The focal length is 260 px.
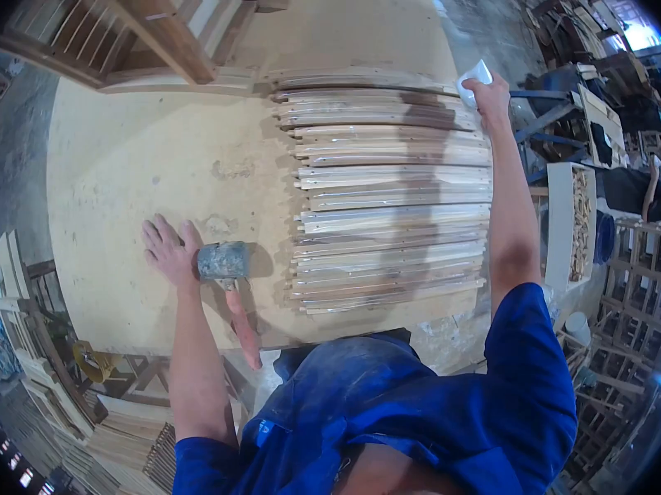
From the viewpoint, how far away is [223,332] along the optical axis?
50.8 centimetres

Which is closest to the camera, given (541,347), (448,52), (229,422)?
(541,347)

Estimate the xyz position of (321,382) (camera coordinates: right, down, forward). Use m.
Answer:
(-0.011, 0.187, 0.315)

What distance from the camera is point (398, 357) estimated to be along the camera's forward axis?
36.1cm

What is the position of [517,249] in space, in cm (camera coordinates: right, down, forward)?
(27.3, 0.5, 29.8)

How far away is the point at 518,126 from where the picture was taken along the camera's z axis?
128.3 cm

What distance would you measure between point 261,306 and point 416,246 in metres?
0.34

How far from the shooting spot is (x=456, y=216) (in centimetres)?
48.6

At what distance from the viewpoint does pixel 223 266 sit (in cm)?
41.4

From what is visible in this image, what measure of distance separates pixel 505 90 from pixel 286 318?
0.62m

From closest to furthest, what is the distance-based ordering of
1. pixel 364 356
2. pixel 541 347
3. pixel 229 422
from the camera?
pixel 541 347 < pixel 229 422 < pixel 364 356

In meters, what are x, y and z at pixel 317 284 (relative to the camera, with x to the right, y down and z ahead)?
(-0.024, 0.070, 0.480)

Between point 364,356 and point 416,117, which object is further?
point 416,117

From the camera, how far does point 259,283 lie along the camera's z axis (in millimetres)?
499

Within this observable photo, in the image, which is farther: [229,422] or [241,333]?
[241,333]

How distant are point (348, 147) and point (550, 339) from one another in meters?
0.44

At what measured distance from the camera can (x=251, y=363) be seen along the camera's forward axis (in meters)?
0.50

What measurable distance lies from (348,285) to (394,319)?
0.15 m

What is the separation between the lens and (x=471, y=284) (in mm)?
524

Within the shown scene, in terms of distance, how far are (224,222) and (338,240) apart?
22.8 cm

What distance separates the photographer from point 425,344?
59.54 inches

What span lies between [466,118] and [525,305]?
411 millimetres

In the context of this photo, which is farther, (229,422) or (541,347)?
(229,422)
